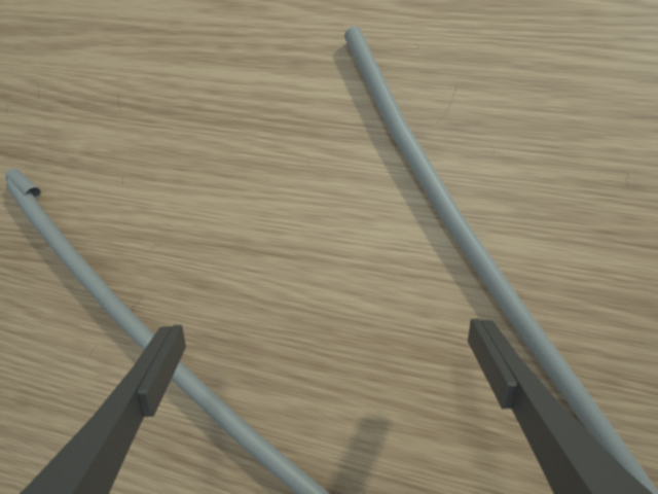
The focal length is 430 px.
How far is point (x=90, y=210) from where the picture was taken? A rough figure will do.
Somewhere near 177 mm.
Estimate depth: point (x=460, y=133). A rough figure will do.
The depth is 152 mm.
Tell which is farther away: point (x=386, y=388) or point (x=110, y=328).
Point (x=110, y=328).
